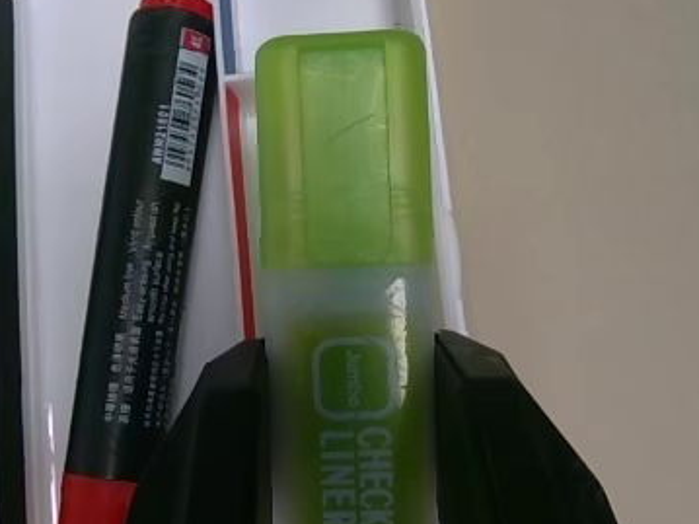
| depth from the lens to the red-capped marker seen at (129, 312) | 13.6 cm. |
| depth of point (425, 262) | 11.0 cm. |
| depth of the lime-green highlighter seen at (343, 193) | 10.9 cm. |
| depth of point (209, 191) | 15.3 cm. |
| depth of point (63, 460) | 14.0 cm. |
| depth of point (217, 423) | 9.1 cm. |
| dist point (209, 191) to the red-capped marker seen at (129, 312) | 3.0 cm. |
